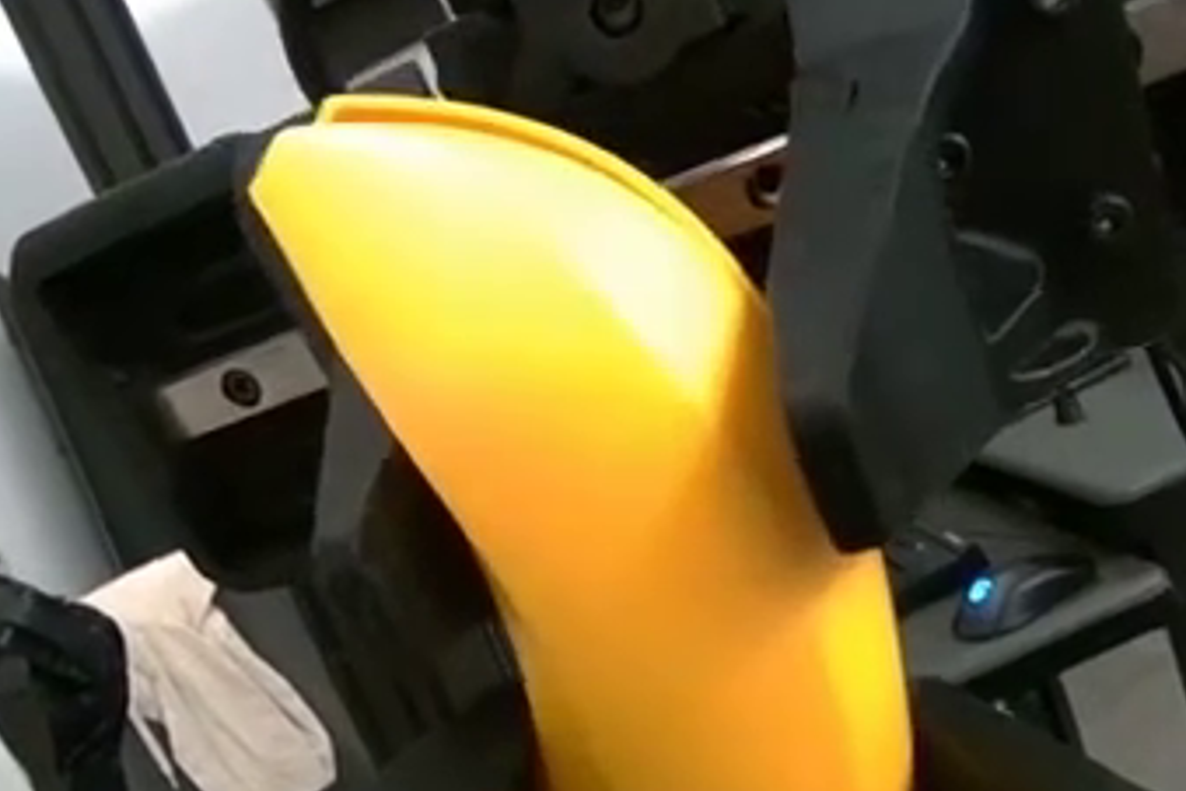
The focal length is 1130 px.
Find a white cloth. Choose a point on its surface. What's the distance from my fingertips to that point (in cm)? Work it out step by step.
Where the fingertips would meet: at (738, 720), depth: about 10.9 cm
White cloth: at (229, 726), depth: about 170.2 cm
Ahead = object depth - fingertip depth = 170.2 - 10.9 = 159.3 cm
Right of the fingertips: about -61.3 cm
Down from the fingertips: about 28.1 cm
Straight-line distance = sqrt(ahead^2 + right^2 + down^2) = sqrt(159.3^2 + (-61.3)^2 + 28.1^2) = 173.0 cm
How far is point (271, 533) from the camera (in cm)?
18.0
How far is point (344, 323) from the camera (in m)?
0.08
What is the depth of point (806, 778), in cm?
8.6
